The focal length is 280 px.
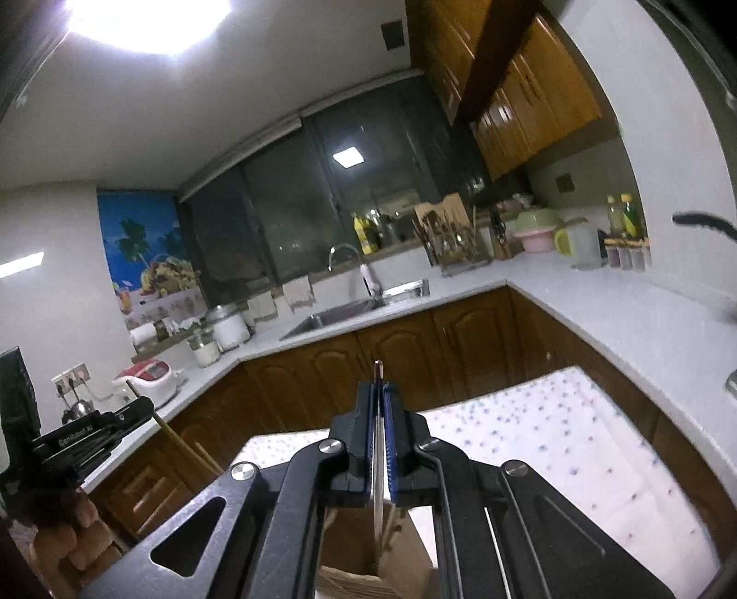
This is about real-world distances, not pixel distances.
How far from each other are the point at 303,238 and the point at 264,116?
3.252ft

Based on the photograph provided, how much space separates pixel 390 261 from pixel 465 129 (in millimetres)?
1075

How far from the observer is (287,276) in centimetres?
202.7

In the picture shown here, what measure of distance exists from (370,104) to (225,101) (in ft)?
3.269

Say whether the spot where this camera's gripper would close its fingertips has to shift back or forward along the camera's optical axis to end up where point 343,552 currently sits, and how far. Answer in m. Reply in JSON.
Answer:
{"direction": "forward", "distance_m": 0.065}

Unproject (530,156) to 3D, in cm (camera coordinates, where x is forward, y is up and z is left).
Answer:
(91.8, 66.6, -65.1)

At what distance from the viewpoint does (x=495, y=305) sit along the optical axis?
3.759 feet

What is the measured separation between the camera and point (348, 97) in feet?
5.161

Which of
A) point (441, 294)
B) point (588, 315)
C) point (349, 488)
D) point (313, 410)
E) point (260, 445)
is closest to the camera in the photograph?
point (349, 488)

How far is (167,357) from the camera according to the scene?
4.766 ft

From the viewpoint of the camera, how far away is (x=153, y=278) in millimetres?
1605

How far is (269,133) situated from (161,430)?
6.668 feet

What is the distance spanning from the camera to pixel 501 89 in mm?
821

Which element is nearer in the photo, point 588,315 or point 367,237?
point 588,315

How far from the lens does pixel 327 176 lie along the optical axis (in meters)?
1.801

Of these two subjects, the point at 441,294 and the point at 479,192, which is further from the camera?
the point at 479,192

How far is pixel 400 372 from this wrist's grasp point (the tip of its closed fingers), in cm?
120.4

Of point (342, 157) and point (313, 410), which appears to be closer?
point (313, 410)

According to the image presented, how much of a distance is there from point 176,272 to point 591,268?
2.593m

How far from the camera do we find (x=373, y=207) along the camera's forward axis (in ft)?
5.875

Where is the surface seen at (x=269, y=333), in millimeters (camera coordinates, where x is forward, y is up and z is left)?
(1770, -113, 687)

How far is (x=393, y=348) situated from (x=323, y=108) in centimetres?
173.9

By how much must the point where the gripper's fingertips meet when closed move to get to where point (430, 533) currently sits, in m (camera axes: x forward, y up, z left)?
(0.145, -0.235, -0.068)

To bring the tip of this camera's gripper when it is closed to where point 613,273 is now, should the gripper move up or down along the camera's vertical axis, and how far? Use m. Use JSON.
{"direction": "up", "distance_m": 0.171}

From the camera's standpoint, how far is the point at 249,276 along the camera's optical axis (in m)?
2.088

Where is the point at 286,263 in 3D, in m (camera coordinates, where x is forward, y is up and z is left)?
(2.007, 0.386, 0.654)

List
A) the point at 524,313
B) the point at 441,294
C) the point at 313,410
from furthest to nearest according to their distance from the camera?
1. the point at 313,410
2. the point at 441,294
3. the point at 524,313
